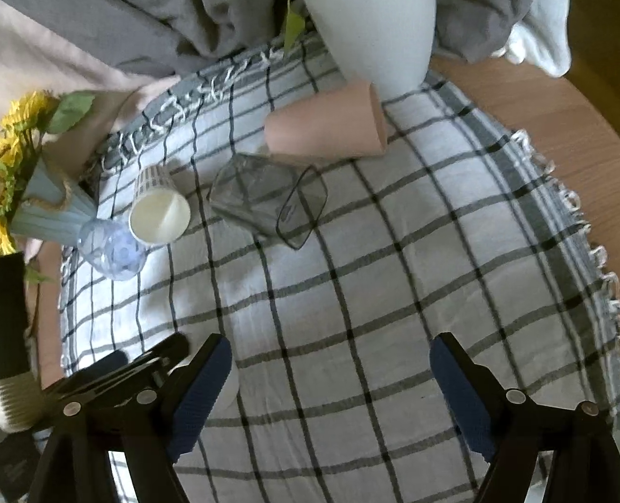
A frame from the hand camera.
Which is nearer in depth, the white plant pot at (378, 22) or the striped paper cup at (158, 207)? Tell me briefly.
=> It's the white plant pot.
Which is nearer in depth, point (426, 411) or the pink cup at (326, 127)? Tell me briefly.
=> It's point (426, 411).
Which is nearer in depth, point (186, 372) or the cloth at (350, 311)? Tell me briefly.
=> It's point (186, 372).
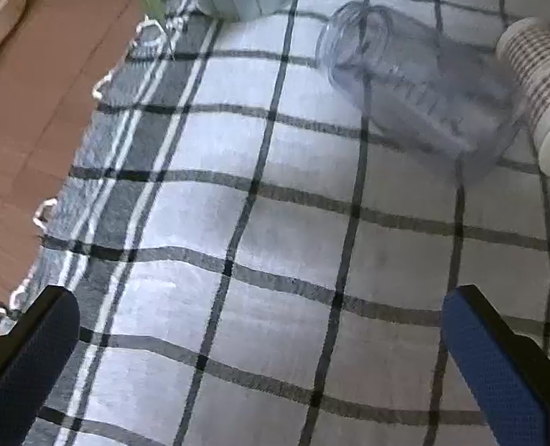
Which is nearer in depth, point (31, 349) or point (422, 298)? Tell me briefly.
=> It's point (31, 349).
Which is nearer in depth, point (513, 389) or point (284, 201)? Tell me briefly.
=> It's point (513, 389).
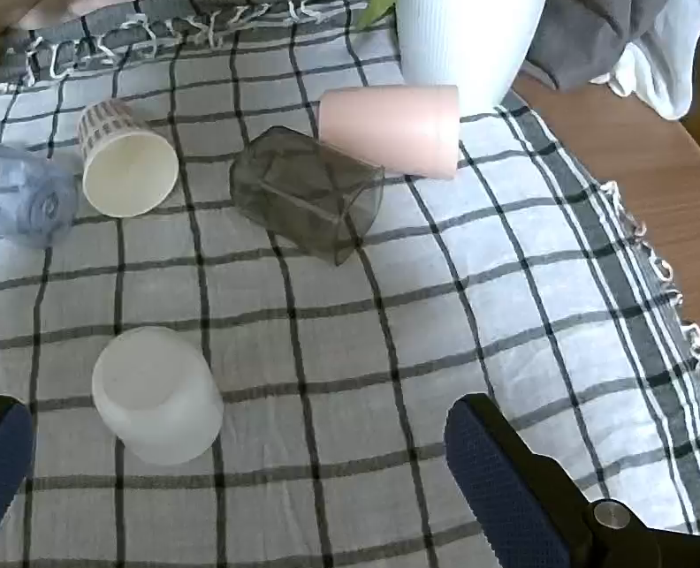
Which is nearer in depth, the pink cup at (394, 128) or the white cup at (155, 393)? Tell me briefly.
=> It's the white cup.
Which is nearer in depth, the white plant pot at (474, 30) or the checked cloth at (318, 525)? Tell me briefly.
=> It's the checked cloth.
